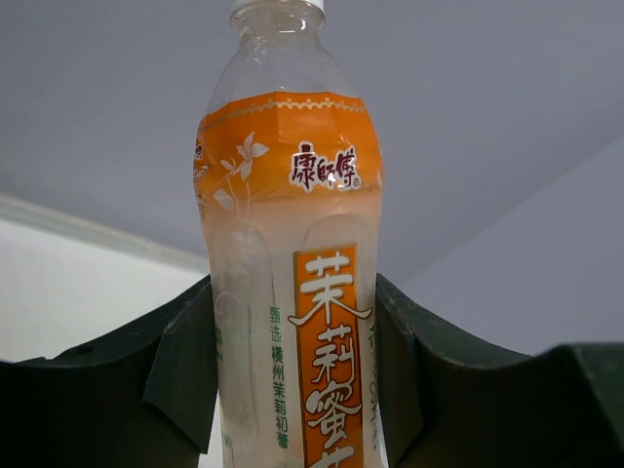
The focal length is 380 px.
Operator: Can you estimate how far the surface at (274, 369) is from the surface at (533, 293) (metres)?
Robot: approx. 0.705 meters
Operator: Can you tell me which is farther away, the surface at (533, 293) or the surface at (274, 63)?
Robot: the surface at (533, 293)
Operator: The surface at (174, 409) and the surface at (540, 130): which is further from the camera?
Robot: the surface at (540, 130)
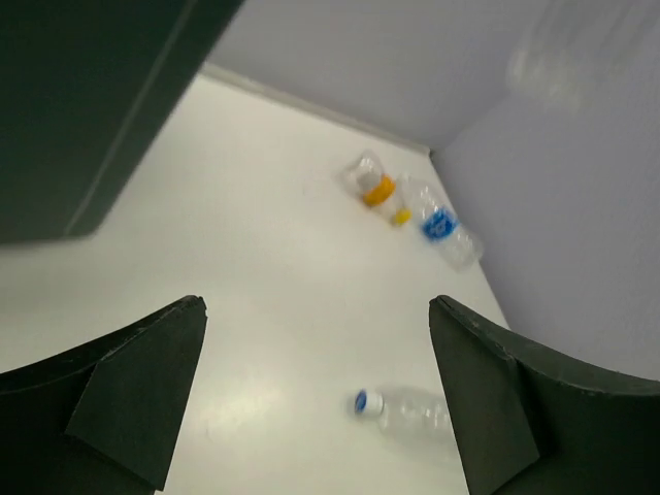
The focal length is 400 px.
Operator: Can you estimate how far the surface at (536, 317) is from the surface at (53, 394) (metres)?
Robot: approx. 0.920 meters
Operator: Can you tell me which is farther away, the surface at (456, 271) or the surface at (240, 427)?
Robot: the surface at (456, 271)
Operator: The surface at (481, 138) and the surface at (277, 104): which is further from the camera?
Robot: the surface at (481, 138)
